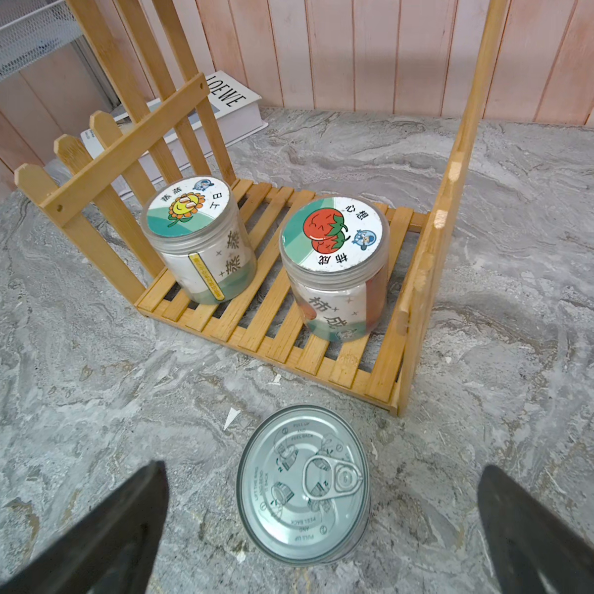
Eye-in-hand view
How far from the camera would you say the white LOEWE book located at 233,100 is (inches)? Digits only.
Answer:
21.9
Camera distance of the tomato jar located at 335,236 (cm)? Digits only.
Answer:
25.0
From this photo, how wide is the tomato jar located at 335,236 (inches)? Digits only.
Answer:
2.9
